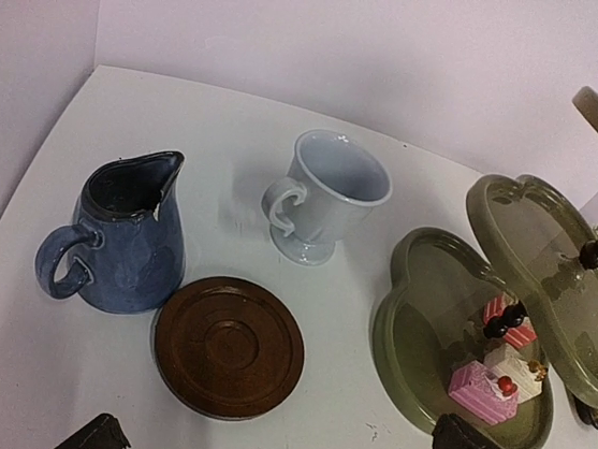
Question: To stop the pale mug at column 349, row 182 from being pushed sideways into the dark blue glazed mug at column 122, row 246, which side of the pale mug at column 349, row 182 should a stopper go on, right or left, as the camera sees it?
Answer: Left.

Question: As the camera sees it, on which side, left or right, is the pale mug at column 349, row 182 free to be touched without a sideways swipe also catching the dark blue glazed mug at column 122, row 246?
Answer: Right.

